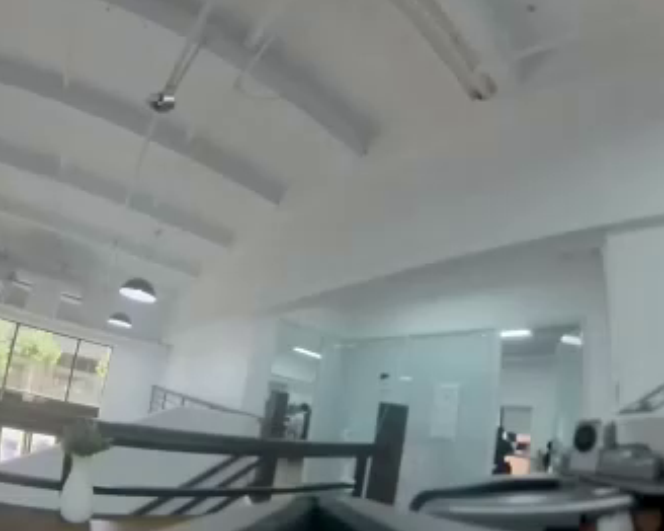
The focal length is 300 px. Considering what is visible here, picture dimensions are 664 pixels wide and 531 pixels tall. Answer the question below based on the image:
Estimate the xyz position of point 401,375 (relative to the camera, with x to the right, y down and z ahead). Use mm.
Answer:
(1004, 1508, 4043)

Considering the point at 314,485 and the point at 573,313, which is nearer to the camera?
the point at 314,485

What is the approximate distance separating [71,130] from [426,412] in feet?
18.68

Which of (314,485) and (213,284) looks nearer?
(314,485)

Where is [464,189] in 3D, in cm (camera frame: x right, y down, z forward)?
(88.1, -53.2, 204.5)

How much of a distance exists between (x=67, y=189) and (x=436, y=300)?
559.6cm

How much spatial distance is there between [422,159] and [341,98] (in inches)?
38.23

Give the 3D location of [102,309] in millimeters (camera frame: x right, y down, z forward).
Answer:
(-5223, 743, 5881)

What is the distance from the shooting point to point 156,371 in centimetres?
588.2

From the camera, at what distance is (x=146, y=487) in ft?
2.56

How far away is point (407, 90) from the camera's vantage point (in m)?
2.59

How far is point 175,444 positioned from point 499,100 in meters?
2.89

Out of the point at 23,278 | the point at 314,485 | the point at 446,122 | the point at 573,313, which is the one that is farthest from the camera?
the point at 23,278

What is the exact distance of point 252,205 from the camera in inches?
173.02

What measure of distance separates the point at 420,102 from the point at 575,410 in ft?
11.26

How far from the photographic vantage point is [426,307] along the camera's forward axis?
162.77 inches

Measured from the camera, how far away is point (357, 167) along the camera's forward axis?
10.236ft

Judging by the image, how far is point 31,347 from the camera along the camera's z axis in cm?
456.8

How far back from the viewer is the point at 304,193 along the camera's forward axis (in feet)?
12.33

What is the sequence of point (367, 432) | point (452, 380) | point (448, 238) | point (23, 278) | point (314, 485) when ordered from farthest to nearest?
point (23, 278) → point (367, 432) → point (452, 380) → point (448, 238) → point (314, 485)

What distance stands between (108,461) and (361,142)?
3612mm

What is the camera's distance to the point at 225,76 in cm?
265.9

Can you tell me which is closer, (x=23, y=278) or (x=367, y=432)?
(x=367, y=432)
